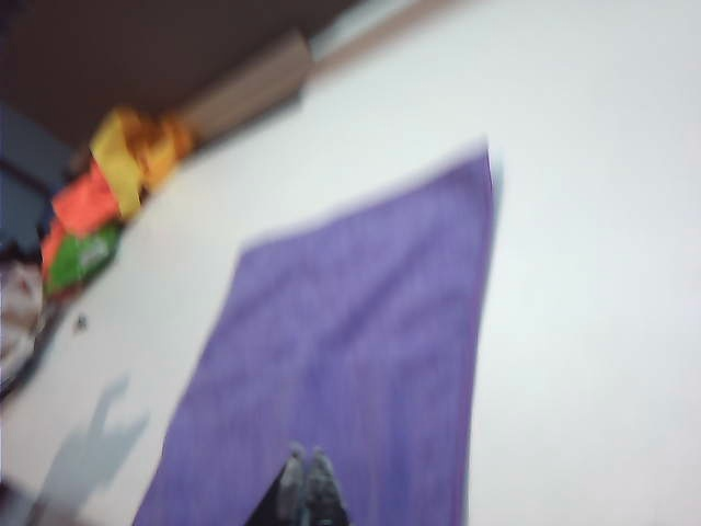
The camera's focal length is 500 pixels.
Q1. Compared with pixel (365, 458), is pixel (658, 355) closer to the camera? Return a boolean.
A1. True

Q2. Compared with pixel (548, 496), is pixel (11, 272) closer to the camera? Return a boolean.
A2. False

Q3. Compared with pixel (310, 251), is pixel (107, 309) closer to the camera? Return a boolean.
A3. False

Q4. Give me the range from the camera to pixel (521, 456).
A4. 22.9 centimetres

